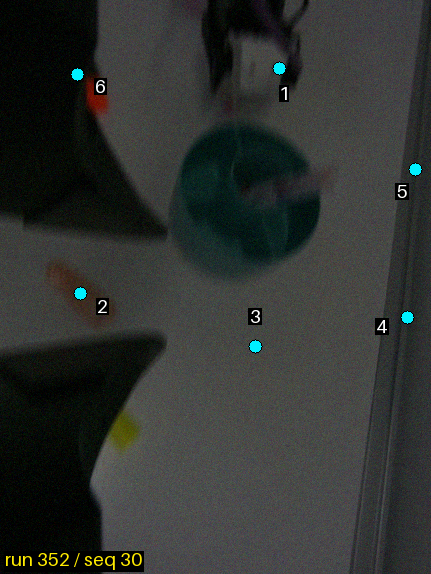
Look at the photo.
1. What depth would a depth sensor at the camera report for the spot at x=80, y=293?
About 36.5 cm
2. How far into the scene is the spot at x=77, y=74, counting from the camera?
About 4.0 cm
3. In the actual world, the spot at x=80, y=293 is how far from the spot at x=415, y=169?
About 53.8 cm
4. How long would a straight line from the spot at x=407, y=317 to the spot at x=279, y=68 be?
About 37.0 cm
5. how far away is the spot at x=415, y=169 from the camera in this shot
About 55.8 cm
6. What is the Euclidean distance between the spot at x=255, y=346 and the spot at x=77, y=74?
About 39.0 cm
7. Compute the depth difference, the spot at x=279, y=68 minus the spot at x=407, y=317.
About -18.0 cm
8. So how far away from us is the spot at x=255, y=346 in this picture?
About 41.4 cm
